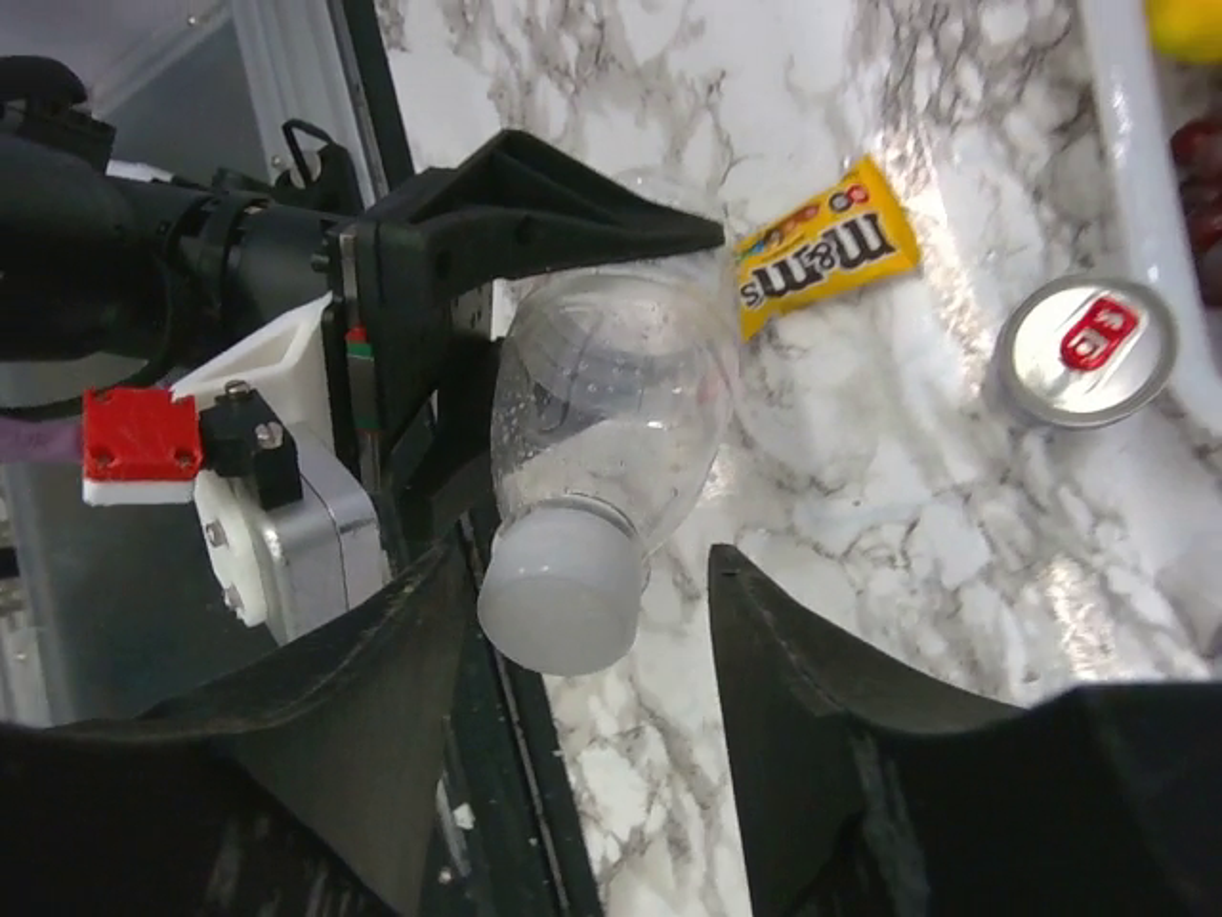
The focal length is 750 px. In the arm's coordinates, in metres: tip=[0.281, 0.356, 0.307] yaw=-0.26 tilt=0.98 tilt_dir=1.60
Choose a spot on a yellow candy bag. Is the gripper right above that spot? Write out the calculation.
Yellow candy bag: pixel (846, 239)
Spot straight below the gripper: (585, 561)
Offset right in the picture ≈ 0.028 m
Offset up in the picture ≈ 0.143 m
Picture right, in the arm's axes = (cos(yaw), sin(yaw)) = (cos(-0.26), sin(-0.26)) = (0.966, -0.257)
Picture up, in the arm's axes = (-sin(yaw), cos(yaw)) = (0.257, 0.966)
Move = offset right · picture right + offset up · picture up = 0.028 · (0.966, -0.257) + 0.143 · (0.257, 0.966) = (0.064, 0.131) m
Target = tip + move = (0.281, 0.356) + (0.064, 0.131) = (0.345, 0.487) m
Distance to move = √(0.064² + 0.131²) = 0.146 m
Lined up (within 0.02 m)? 0.146 ≥ 0.02, so no
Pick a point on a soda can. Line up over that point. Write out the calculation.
Soda can: pixel (1083, 354)
Spot straight below the gripper: (585, 561)
Offset right in the picture ≈ 0.112 m
Offset up in the picture ≈ 0.058 m
Picture right, in the arm's axes = (cos(yaw), sin(yaw)) = (cos(-0.26), sin(-0.26)) = (0.966, -0.257)
Picture up, in the arm's axes = (-sin(yaw), cos(yaw)) = (0.257, 0.966)
Move = offset right · picture right + offset up · picture up = 0.112 · (0.966, -0.257) + 0.058 · (0.257, 0.966) = (0.123, 0.027) m
Target = tip + move = (0.281, 0.356) + (0.123, 0.027) = (0.404, 0.383) m
Distance to move = √(0.123² + 0.027²) = 0.126 m
Lined up to begin with (within 0.02 m)? 0.126 ≥ 0.02, so no
